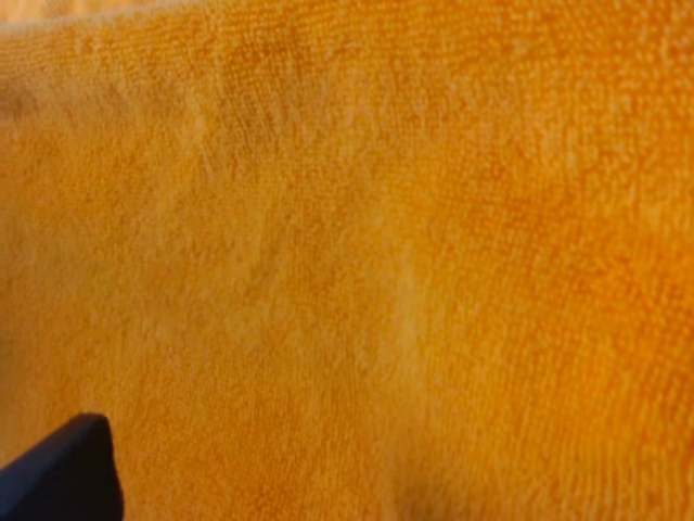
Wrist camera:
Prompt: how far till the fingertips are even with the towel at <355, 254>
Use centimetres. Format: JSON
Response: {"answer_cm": 3}

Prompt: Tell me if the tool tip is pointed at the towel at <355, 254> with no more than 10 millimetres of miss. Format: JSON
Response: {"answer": false}

